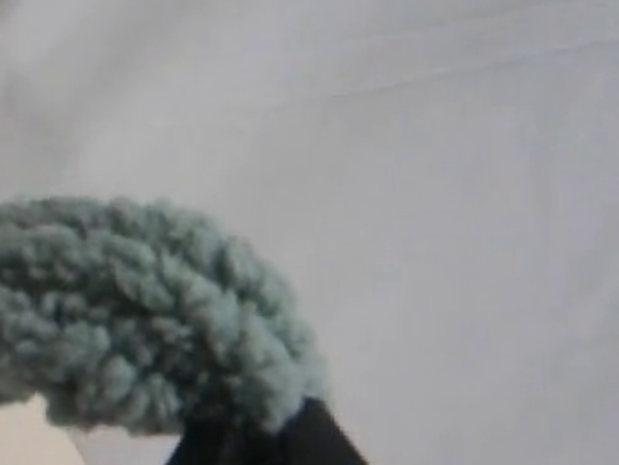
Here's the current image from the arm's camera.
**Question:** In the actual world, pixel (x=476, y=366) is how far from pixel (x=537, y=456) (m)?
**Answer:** 0.064

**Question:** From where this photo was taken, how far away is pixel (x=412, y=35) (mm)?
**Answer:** 571

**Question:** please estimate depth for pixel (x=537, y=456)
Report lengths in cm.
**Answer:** 56.6

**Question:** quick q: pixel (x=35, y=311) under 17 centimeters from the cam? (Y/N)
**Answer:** Y.

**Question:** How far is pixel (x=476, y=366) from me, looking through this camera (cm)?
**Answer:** 57.4

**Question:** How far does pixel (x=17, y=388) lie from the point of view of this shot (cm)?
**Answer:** 11.2

